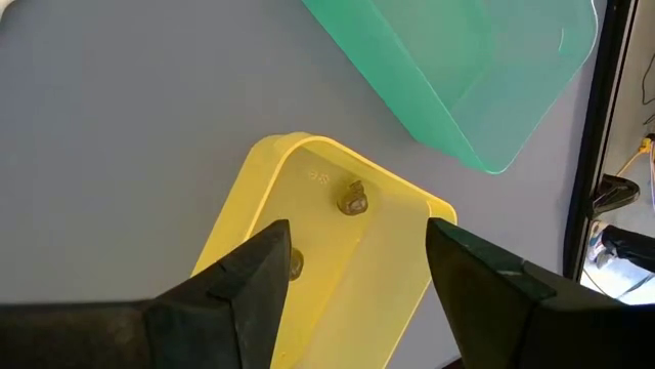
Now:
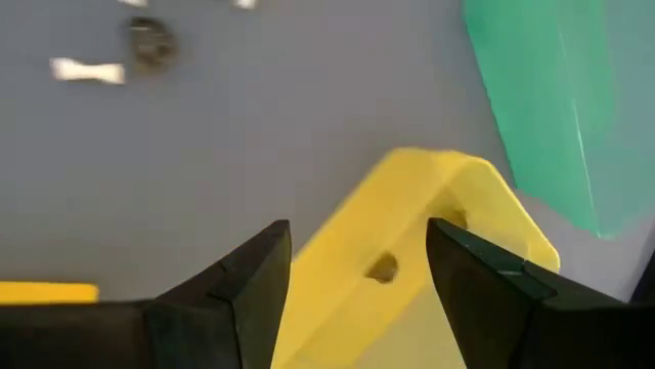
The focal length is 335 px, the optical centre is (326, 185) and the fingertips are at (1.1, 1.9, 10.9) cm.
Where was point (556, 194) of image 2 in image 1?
[440, 141]
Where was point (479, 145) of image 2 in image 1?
[351, 108]
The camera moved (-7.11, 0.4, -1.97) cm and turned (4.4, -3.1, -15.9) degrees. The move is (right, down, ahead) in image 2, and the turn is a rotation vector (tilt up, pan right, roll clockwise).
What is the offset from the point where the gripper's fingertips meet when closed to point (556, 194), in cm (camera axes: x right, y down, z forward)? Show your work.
Match in image 1: (440, 141)
Lens distortion: small
Corrected for the turn = (440, 141) rotated by (-4.4, 3.1, 15.9) degrees = (464, 202)
Parallax in x = 464 - 556 = -92 px
Pixels from centre = 464 - 326 = 138 px
Depth = (focal length * move right - pixels from centre * move ahead) / parallax = (335 * (-7.11) - 138 * (-1.97)) / (-92) = (-2381.85 - (-271.86)) / (-92) = -2109.99 / (-92) = 22.9 cm
Right of the camera ~ 15.9 cm
Down from the camera ~ 0.6 cm
From the fingertips = (right, down, depth) - fingertips = (15.9, 0.6, 22.9) - (1.1, 1.9, 10.9) = (14.8, -1.3, 12.0) cm
Between the fingers? no
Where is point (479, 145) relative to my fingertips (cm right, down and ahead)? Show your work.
Match in image 1: (351, 108)
Lens distortion: small
Corrected for the turn = (351, 108) rotated by (-4.4, 3.1, 15.9) degrees = (385, 146)
Parallax in x = 385 - 479 = -94 px
Pixels from centre = 385 - 326 = 59 px
Depth = (focal length * move right - pixels from centre * move ahead) / parallax = (335 * (-7.11) - 59 * (-1.97)) / (-94) = (-2381.85 - (-116.23)) / (-94) = -2265.62 / (-94) = 24.1 cm
Right of the camera = (x - centre x) * depth / focal length = (479 - 326) * 24.1 / 335 = 11.0 cm
Down from the camera = (y - centre y) * depth / focal length = (145 - 185) * 24.1 / 335 = -2.9 cm
From the fingertips = (right, down, depth) - fingertips = (11.0, -2.9, 24.1) - (1.1, 1.9, 10.9) = (9.9, -4.8, 13.2) cm
Between the fingers? no
